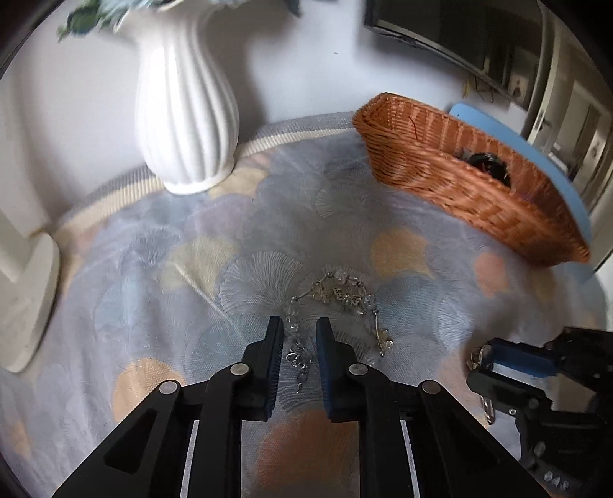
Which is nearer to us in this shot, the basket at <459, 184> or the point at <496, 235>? The basket at <459, 184>, I think.
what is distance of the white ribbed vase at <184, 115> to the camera 12.8 cm or so.
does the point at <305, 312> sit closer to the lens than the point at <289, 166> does Yes
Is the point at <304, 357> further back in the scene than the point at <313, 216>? No
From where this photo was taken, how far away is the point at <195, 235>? Looks like 16.5 cm.
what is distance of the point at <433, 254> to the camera Close to 16.5 cm.
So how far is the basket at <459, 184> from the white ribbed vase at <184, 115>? I'd say 21.5 cm.
